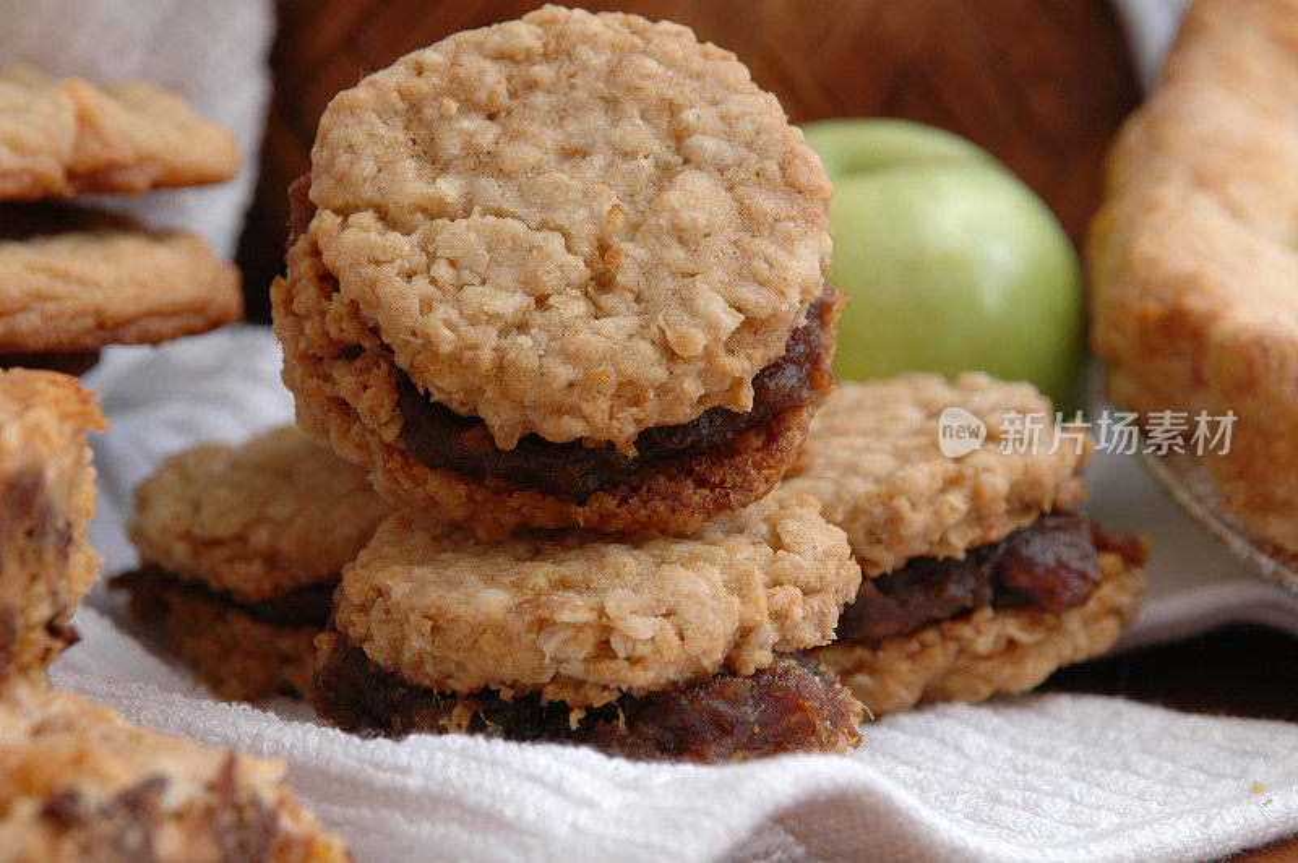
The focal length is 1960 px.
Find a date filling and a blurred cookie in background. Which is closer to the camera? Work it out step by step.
Date filling: pixel (610, 729), depth ≈ 23.9 cm
Blurred cookie in background: pixel (249, 557), depth ≈ 28.1 cm
Comparison: 23.9 < 28.1
Closer to the camera: date filling
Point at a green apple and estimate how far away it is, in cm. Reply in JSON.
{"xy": [948, 263], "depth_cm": 36.5}
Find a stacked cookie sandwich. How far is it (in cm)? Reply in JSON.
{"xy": [964, 542], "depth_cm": 27.4}
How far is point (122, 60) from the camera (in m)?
0.363
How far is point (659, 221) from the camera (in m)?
0.247
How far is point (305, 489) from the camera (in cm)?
28.6
